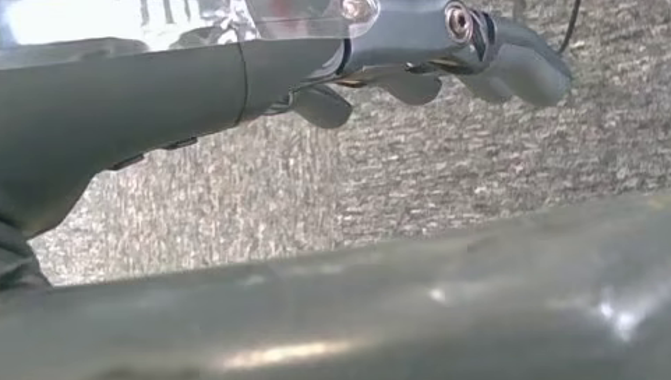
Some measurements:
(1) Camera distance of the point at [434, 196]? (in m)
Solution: I'd estimate 0.651 m.
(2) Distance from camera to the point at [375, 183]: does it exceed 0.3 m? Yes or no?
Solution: Yes.
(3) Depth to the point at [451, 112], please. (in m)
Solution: Looks like 0.645 m.
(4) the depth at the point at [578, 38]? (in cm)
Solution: Roughly 57.7 cm.
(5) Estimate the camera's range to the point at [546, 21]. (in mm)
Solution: That's 597 mm.
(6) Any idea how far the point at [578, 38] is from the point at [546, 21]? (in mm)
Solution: About 39 mm.
